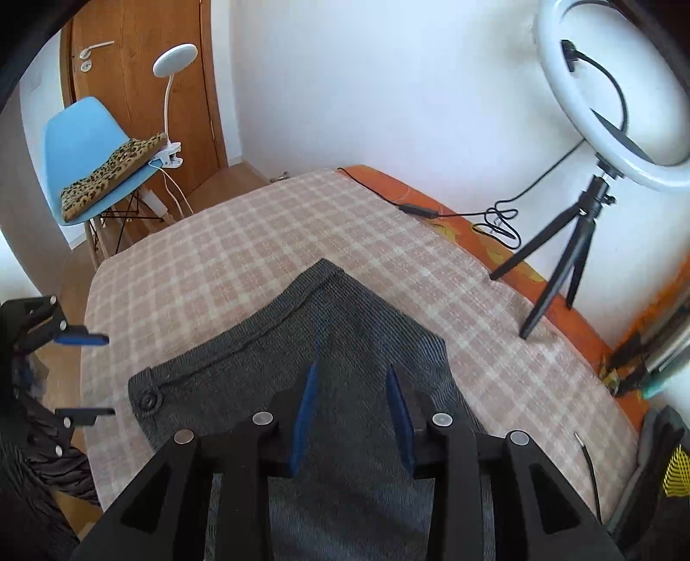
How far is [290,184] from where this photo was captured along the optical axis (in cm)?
49.2

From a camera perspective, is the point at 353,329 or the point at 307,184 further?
the point at 307,184

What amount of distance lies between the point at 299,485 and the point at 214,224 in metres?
0.41

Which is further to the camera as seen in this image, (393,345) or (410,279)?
(410,279)

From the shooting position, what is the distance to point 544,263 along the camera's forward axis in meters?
0.33

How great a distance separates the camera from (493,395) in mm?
221

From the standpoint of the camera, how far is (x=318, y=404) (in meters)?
0.19

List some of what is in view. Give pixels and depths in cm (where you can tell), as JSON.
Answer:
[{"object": "pants", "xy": [337, 345], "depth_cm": 22.6}, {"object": "black tripod", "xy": [604, 173]}, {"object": "blue chair", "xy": [95, 156]}]

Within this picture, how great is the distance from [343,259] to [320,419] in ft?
0.68

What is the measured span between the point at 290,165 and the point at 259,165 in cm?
43.0

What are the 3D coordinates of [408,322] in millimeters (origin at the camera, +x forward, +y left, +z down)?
(231, -53, 21)

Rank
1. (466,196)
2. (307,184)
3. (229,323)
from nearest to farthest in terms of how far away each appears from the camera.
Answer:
(229,323), (466,196), (307,184)

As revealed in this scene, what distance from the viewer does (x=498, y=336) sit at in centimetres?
26.3

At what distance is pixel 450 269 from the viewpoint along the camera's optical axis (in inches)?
12.87

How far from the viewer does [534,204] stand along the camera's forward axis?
11.83 inches

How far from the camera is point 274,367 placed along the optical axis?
21.7 cm

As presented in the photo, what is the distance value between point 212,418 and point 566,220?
15.83 inches

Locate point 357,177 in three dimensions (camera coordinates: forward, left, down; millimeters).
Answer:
(522, -19, -256)
